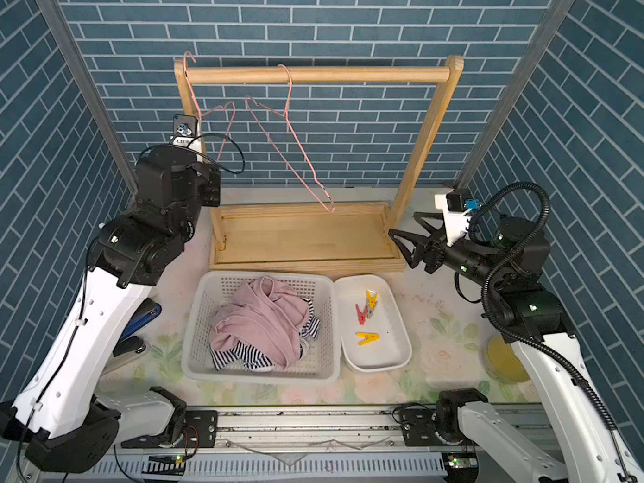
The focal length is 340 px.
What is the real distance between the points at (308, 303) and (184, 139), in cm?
56.8
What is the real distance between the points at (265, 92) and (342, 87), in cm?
22.2
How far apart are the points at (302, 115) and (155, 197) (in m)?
0.736
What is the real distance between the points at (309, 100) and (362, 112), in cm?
16.9
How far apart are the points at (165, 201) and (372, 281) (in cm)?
67.1
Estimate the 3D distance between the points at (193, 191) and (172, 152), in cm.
5.5
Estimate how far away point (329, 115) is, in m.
1.051
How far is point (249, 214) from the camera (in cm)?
113.1
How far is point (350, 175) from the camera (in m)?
1.244
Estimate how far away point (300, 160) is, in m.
1.189
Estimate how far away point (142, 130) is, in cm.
109.0
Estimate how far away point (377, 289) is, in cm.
94.2
